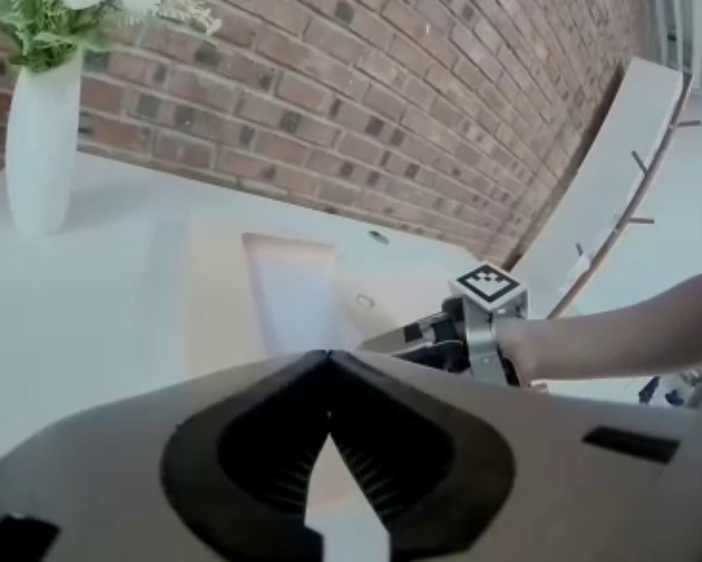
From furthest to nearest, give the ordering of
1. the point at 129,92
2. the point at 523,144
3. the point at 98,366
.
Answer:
the point at 523,144
the point at 129,92
the point at 98,366

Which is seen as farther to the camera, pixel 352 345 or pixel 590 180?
pixel 590 180

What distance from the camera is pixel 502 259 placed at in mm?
1384

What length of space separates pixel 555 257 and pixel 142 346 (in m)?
1.511

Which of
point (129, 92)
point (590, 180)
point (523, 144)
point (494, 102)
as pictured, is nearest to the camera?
point (129, 92)

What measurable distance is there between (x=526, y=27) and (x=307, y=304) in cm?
93.4

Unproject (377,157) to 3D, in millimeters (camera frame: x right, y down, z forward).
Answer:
(67, -290, 639)

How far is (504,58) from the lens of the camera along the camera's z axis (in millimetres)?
589

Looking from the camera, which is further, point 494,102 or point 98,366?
point 494,102

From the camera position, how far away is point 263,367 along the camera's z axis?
0.100 meters

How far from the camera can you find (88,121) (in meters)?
0.319

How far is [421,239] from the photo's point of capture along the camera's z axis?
855 mm

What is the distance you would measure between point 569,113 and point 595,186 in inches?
14.47

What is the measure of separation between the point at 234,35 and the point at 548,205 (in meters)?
1.482

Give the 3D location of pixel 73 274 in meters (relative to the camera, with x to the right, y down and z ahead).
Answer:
(-0.267, 0.009, 0.215)

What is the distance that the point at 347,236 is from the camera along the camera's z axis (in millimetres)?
618

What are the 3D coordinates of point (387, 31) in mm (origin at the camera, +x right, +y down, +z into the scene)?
(81, -485, 432)

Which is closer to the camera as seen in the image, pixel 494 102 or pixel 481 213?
pixel 494 102

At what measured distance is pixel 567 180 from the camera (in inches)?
46.01

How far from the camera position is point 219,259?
0.266m

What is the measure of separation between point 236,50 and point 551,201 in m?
1.472

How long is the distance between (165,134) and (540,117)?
1146 millimetres

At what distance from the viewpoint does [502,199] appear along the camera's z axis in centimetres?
103.0
